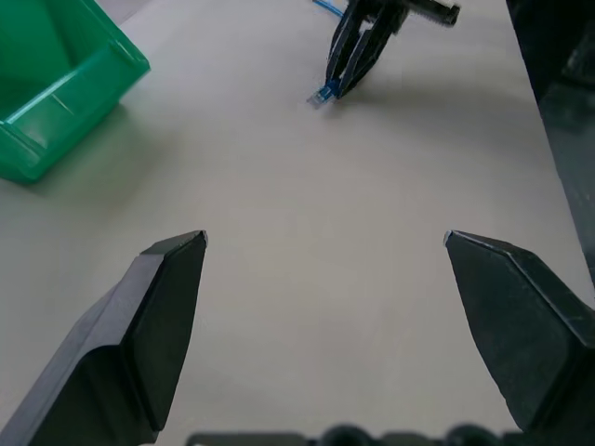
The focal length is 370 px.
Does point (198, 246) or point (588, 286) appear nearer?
point (198, 246)

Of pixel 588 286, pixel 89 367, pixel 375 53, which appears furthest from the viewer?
pixel 375 53

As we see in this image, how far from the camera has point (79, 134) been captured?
23.1 centimetres

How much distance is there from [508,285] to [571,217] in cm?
21.2

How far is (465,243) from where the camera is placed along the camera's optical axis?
93mm

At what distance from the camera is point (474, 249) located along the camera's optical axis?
0.089 m

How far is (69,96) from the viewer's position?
0.216m

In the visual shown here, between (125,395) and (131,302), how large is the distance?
16 millimetres

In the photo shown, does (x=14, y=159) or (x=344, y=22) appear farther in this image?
(x=344, y=22)

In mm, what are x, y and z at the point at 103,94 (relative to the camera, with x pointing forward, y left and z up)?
(234, 125, 84)

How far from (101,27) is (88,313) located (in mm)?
244

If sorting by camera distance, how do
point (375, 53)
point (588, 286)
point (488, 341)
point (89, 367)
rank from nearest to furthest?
point (89, 367)
point (488, 341)
point (588, 286)
point (375, 53)

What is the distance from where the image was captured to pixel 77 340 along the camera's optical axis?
59 mm

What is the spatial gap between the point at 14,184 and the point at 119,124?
0.078m

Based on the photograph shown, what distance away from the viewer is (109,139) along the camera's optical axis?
25.5 cm

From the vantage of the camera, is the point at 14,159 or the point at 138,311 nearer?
the point at 138,311

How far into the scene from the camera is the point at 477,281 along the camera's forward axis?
0.088 m

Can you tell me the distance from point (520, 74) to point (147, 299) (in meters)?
0.402

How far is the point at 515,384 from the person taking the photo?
0.241 feet

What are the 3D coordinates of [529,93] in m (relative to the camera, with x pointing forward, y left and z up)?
(0.329, -0.211, 0.119)

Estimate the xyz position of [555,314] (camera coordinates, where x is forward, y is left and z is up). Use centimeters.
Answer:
(6.4, -4.5, -1.6)

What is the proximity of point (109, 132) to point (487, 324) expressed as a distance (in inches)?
10.46

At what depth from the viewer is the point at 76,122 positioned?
22.1cm
